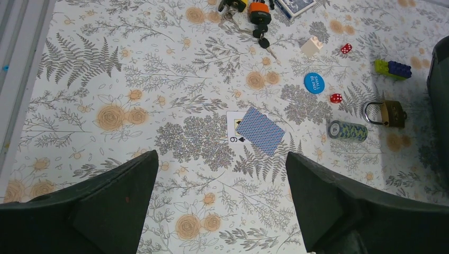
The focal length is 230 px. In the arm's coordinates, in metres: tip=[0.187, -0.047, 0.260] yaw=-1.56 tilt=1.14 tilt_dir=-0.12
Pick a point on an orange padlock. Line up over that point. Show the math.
Orange padlock: pixel (260, 11)
Where the gripper would land: (183, 176)
Gap right in the picture ≈ 0.142 m
Gap up in the picture ≈ 0.342 m
Picture right, in the arm's axes = (cos(yaw), sin(yaw)) = (cos(-1.56), sin(-1.56)) = (0.011, -1.000)
Picture up, in the arm's axes = (-sin(yaw), cos(yaw)) = (1.000, 0.011)
Move = gap right * picture right + gap up * picture up = 0.142 * (0.011, -1.000) + 0.342 * (1.000, 0.011) = (0.344, -0.138) m
New position = tip + move = (0.187, -0.047) + (0.344, -0.138) = (0.531, -0.185) m
Length of the move = sqrt(0.344^2 + (-0.138)^2) = 0.371 m
Already lined up (within 0.02 m)? 0.371 >= 0.02, so no
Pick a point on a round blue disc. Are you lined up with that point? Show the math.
Round blue disc: pixel (315, 82)
Where the gripper would land: (183, 176)
Gap right in the picture ≈ 0.277 m
Gap up in the picture ≈ 0.206 m
Picture right, in the arm's axes = (cos(yaw), sin(yaw)) = (cos(-1.56), sin(-1.56)) = (0.011, -1.000)
Picture up, in the arm's axes = (-sin(yaw), cos(yaw)) = (1.000, 0.011)
Move = gap right * picture right + gap up * picture up = 0.277 * (0.011, -1.000) + 0.206 * (1.000, 0.011) = (0.209, -0.275) m
New position = tip + move = (0.187, -0.047) + (0.209, -0.275) = (0.396, -0.322) m
Length of the move = sqrt(0.209^2 + (-0.275)^2) = 0.345 m
Lined up (within 0.02 m)? 0.345 >= 0.02, so no
